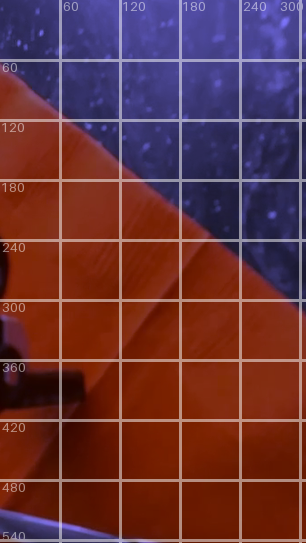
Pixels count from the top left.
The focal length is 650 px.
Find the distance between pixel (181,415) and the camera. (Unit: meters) 0.151 m.
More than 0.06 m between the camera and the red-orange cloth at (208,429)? Yep.
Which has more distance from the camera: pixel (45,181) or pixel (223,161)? Pixel (45,181).
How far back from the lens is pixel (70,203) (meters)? 0.177 m.
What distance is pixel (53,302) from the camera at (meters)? 0.175 m.
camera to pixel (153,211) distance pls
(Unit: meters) 0.164 m.
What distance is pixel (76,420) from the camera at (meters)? 0.164 m.
